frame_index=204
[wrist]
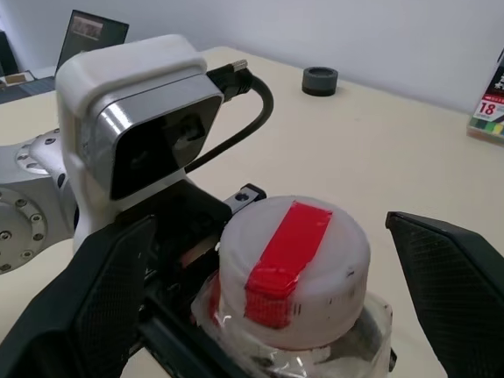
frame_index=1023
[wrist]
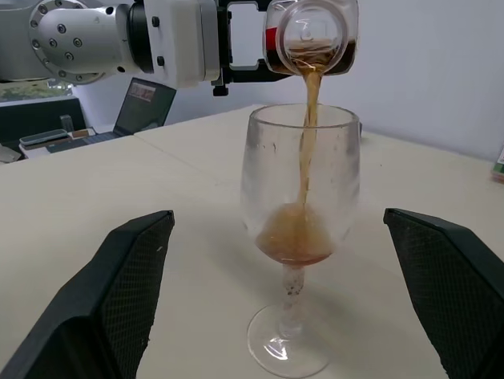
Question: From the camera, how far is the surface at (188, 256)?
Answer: 323 mm

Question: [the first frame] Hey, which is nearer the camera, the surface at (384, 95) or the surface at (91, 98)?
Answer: The surface at (91, 98)

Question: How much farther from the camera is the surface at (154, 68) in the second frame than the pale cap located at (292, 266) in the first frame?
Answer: 113 mm

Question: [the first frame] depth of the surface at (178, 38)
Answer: 115 mm

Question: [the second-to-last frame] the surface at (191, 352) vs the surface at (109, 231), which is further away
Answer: The surface at (191, 352)

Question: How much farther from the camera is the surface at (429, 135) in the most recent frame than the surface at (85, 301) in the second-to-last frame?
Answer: 532 mm

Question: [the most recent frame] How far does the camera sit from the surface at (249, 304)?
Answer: 267 mm

